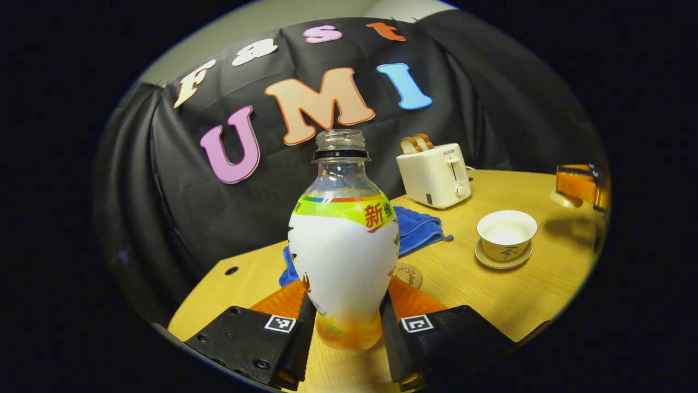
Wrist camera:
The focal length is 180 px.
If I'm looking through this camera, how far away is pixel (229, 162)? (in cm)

61.0 cm

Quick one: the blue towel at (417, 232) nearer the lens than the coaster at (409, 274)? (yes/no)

no

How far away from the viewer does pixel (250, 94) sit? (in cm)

55.3 cm

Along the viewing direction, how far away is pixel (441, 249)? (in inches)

10.4 in

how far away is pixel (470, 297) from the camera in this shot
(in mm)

137 mm

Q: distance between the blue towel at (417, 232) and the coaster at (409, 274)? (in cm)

11.5 cm

